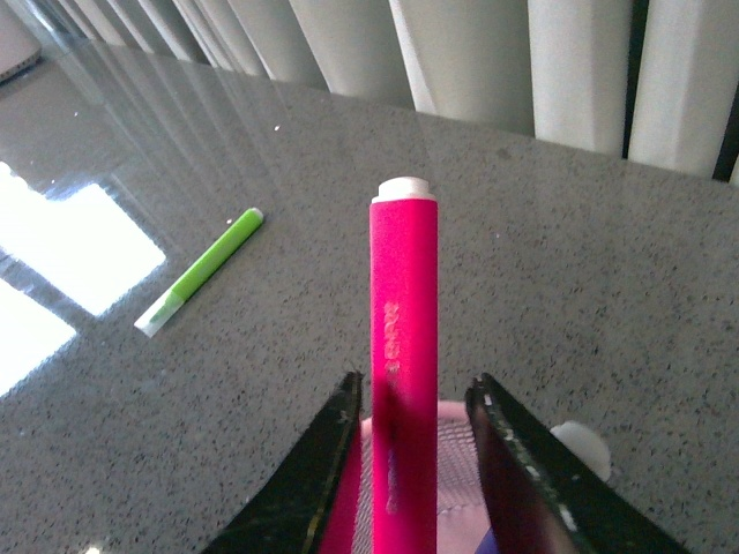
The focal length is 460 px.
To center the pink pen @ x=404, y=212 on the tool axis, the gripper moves 0.1cm left and 3.4cm up.
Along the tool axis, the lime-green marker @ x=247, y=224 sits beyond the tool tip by 27.1cm.
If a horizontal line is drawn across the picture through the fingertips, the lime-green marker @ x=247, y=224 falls above it.
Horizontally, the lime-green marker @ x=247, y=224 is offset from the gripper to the left.
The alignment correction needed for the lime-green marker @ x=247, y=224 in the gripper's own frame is 10.9cm left and 7.7cm down.
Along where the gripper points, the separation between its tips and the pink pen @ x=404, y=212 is 1.5cm.
